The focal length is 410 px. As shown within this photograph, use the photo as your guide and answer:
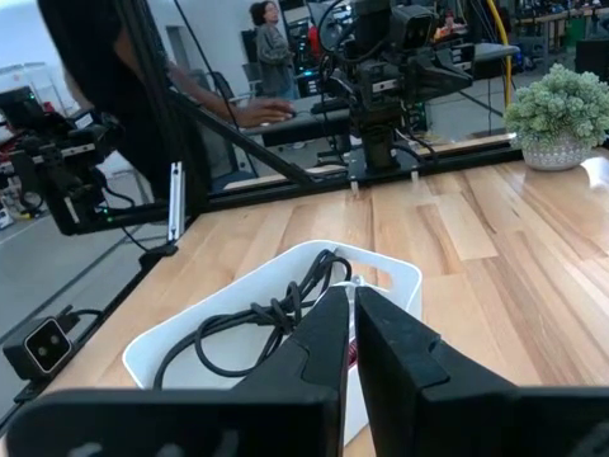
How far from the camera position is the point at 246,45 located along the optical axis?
15.210ft

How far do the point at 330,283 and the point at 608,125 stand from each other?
1.518 feet

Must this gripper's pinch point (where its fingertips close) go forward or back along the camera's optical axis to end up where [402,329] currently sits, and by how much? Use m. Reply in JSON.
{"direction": "back", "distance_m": 0.032}

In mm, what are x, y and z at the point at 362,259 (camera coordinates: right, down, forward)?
(49, 26, 348)

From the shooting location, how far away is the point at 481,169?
2.250ft

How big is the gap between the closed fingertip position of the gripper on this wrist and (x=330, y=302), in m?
0.02

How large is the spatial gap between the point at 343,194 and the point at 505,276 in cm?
36.5

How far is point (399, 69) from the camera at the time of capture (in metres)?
0.55

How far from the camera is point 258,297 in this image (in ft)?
1.19

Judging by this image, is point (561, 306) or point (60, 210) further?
point (60, 210)

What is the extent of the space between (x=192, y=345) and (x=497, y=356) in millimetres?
242

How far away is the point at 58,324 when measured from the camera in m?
0.44

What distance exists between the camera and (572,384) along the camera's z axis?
10.81 inches

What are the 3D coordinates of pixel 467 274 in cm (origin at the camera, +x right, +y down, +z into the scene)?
(17.0, 4.8, 42.1)

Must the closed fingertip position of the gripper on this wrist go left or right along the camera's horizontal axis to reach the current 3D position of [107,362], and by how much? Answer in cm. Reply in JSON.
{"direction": "left", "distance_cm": 21.4}

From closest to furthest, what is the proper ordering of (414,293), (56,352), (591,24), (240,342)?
(414,293) → (240,342) → (56,352) → (591,24)

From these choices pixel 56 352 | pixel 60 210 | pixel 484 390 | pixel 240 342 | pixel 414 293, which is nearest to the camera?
pixel 484 390

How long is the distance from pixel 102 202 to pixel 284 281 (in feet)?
2.11

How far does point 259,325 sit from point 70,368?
0.746 ft

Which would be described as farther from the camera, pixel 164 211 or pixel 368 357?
pixel 164 211

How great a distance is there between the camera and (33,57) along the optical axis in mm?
4645

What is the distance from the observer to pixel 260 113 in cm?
122.1

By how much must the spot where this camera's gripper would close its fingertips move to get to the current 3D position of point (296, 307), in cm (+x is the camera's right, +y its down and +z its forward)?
(-2.0, 4.8, 23.6)

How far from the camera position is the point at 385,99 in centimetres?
56.1

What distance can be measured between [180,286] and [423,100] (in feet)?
1.32

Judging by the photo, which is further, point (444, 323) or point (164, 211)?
point (164, 211)

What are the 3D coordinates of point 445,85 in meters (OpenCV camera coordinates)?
(0.184, -0.185, 0.525)
